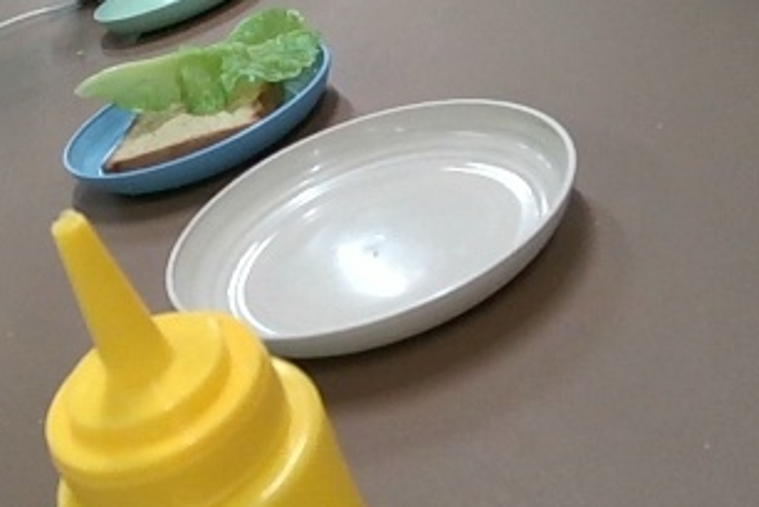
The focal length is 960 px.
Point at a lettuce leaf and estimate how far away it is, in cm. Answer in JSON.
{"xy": [199, 80], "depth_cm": 66.2}
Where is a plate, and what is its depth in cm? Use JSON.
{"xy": [369, 233], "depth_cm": 46.9}
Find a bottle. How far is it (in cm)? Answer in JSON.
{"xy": [211, 505], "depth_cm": 14.2}
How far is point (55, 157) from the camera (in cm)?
76.6
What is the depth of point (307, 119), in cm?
63.5
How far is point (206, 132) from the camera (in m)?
0.619
